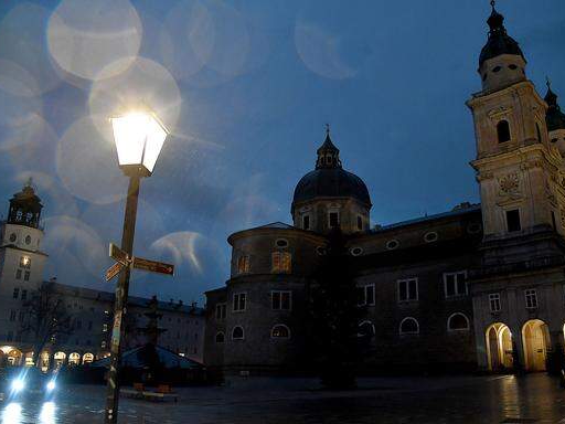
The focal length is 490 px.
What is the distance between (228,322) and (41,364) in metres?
40.0

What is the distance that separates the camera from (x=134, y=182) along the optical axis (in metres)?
5.90

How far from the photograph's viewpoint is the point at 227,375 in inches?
1919

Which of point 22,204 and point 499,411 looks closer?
point 499,411

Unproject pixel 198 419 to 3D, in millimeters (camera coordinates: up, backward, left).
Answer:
(-5288, -12697, 2148)

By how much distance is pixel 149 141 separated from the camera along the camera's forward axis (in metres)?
5.78

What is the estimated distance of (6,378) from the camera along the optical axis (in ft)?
111

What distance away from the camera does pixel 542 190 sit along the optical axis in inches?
1628

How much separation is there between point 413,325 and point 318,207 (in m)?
20.8

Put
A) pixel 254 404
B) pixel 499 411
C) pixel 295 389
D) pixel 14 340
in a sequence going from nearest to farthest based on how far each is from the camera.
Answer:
pixel 499 411 < pixel 254 404 < pixel 295 389 < pixel 14 340

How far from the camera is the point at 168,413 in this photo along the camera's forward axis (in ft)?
47.0

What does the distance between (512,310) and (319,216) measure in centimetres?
2800

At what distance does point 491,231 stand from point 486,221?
1.25 metres

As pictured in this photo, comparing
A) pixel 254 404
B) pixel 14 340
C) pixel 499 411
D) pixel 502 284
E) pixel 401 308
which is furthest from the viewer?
pixel 14 340

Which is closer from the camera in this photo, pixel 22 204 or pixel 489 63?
pixel 489 63

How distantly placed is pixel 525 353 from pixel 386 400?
23545mm

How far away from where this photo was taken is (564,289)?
115 feet

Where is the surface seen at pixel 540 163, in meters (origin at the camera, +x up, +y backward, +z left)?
(4.21, -42.21, -22.60)

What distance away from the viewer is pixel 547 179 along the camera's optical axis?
141 ft

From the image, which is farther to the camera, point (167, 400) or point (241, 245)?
point (241, 245)

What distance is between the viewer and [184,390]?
26165 millimetres

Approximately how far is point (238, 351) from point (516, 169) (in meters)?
31.8

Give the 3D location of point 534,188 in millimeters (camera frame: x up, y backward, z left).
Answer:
(2056, -41708, -21844)
